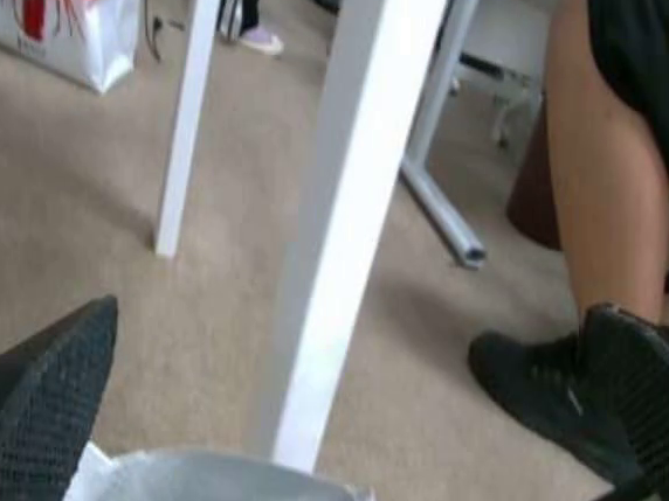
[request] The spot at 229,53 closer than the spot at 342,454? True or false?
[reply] False.
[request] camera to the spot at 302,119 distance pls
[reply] Approx. 1.50 metres.
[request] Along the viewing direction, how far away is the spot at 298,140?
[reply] Approx. 1.39 metres.
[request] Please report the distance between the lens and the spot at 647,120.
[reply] Approx. 0.69 metres.
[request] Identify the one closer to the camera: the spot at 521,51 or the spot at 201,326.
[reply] The spot at 201,326.
